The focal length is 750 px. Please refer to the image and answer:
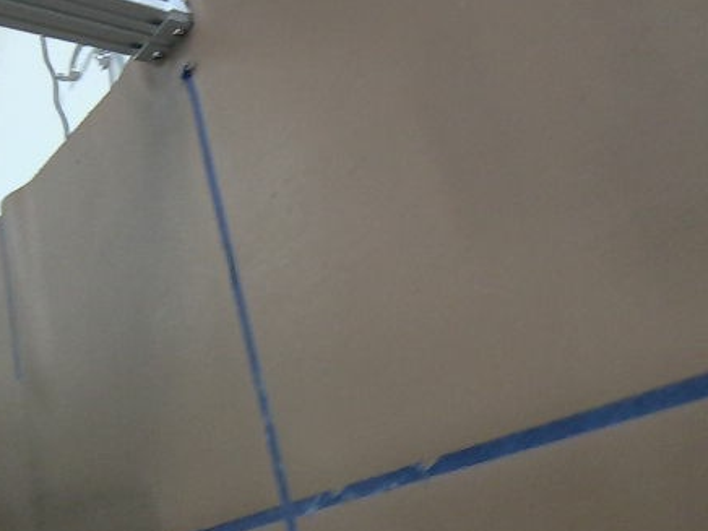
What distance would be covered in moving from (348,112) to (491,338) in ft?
0.57

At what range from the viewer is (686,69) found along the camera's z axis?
1.066ft

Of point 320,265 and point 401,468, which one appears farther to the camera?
point 320,265

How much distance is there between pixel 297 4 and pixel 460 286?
23.6 cm

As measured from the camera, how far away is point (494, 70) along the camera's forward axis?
0.40 metres

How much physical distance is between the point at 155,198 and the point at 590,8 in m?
0.41

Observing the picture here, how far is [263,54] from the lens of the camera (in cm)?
53.8

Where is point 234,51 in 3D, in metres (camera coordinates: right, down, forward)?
(-0.090, -0.162, 0.562)

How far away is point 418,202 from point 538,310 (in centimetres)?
9.9

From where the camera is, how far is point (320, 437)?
49.0 cm

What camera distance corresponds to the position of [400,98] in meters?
0.45

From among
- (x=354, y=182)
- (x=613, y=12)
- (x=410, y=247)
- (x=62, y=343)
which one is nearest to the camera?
(x=613, y=12)

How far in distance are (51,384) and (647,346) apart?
62.2 centimetres

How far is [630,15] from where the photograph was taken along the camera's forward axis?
0.34m

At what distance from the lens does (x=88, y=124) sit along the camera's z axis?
0.72 metres

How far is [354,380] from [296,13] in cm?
25.2

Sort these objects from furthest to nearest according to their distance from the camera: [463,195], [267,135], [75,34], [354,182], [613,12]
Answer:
[75,34] → [267,135] → [354,182] → [463,195] → [613,12]

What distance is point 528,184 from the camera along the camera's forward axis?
38.2 cm

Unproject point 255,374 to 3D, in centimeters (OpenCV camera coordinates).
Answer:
(-7.0, 7.7, 53.9)

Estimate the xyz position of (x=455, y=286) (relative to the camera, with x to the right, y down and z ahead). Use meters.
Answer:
(0.056, 0.012, 0.415)

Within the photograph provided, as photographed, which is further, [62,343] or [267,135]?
[62,343]

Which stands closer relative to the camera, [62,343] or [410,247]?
[410,247]

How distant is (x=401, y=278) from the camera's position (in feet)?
1.45
